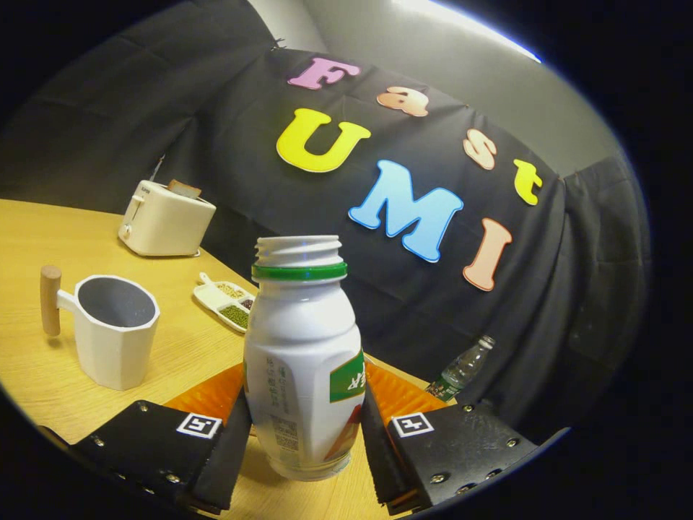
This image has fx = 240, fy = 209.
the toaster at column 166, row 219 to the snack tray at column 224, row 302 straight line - 25.6 cm
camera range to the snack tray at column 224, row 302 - 40.9 cm
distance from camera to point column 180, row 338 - 25.1 cm
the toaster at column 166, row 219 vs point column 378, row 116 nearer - the toaster at column 166, row 219
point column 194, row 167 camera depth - 79.4 cm
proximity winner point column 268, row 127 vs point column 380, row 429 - point column 380, row 429
